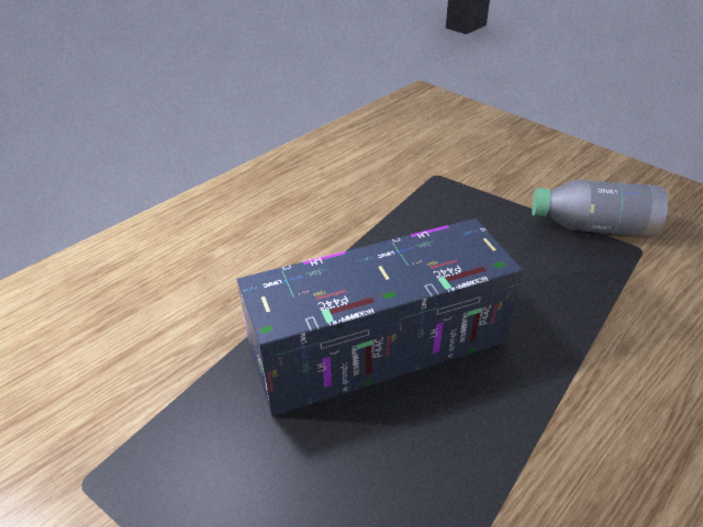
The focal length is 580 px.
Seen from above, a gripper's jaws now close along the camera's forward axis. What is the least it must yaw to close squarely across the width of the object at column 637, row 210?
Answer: approx. 9 deg
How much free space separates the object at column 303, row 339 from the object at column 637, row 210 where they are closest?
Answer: approx. 127 mm
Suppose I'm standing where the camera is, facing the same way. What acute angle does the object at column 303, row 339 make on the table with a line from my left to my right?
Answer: approx. 21 deg
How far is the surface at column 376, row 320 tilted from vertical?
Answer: approx. 0 deg
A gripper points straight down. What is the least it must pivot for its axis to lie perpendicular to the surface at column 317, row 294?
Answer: approx. 0 deg
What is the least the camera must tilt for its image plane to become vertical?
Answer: approx. 41 deg
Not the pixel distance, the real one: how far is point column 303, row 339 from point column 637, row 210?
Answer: approx. 386 mm
